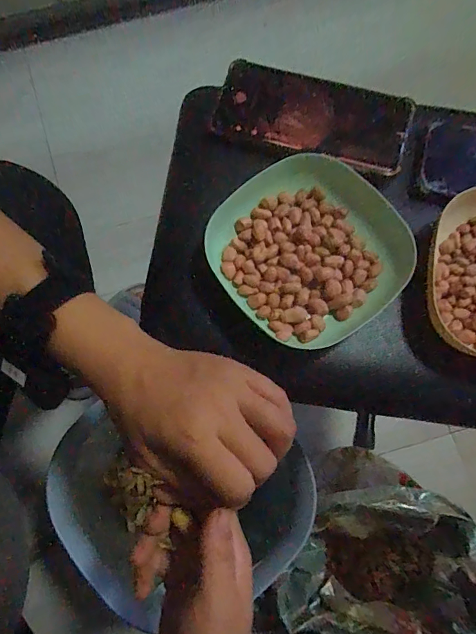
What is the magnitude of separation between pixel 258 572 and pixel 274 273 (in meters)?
0.32

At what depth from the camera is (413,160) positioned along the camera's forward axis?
372mm

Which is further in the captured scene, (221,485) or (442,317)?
(442,317)

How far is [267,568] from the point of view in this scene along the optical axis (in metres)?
0.40

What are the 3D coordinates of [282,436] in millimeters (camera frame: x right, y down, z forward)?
(25, 70, 227)

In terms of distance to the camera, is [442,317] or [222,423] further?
[442,317]

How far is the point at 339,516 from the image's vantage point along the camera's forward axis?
44.6 centimetres

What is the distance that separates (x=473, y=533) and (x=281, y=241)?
1.156 feet

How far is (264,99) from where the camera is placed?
38.0 centimetres

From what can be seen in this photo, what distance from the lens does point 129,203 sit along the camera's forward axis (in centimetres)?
103.6

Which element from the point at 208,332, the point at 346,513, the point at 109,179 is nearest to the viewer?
the point at 208,332

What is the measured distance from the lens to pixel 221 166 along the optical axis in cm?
35.9

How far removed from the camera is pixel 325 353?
1.082ft

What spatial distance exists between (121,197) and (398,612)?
3.203 feet

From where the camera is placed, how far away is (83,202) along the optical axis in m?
1.01

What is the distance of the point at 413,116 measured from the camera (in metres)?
0.39

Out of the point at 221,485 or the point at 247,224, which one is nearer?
the point at 221,485

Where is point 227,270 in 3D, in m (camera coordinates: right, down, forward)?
(-0.010, -0.034, 0.328)

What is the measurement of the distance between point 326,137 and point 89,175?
759 millimetres

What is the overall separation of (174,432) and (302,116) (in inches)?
11.71

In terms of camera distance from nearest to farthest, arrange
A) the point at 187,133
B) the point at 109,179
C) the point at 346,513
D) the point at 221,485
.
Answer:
the point at 221,485 → the point at 187,133 → the point at 346,513 → the point at 109,179

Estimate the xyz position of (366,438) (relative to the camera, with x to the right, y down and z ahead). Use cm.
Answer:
(22.1, 21.6, 69.7)

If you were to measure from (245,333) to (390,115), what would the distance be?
0.22 meters
